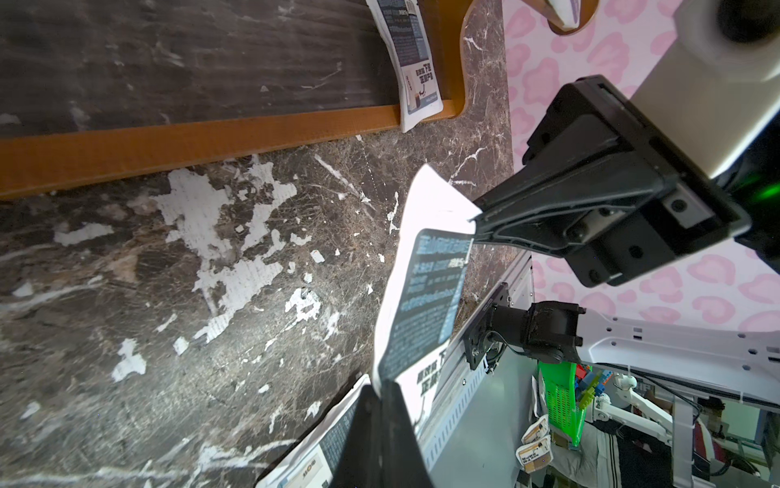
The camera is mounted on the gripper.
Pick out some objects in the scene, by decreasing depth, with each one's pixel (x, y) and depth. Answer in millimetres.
green plastic basket: [559, 380], 728 mm
brown wooden tray: [86, 178], 120 mm

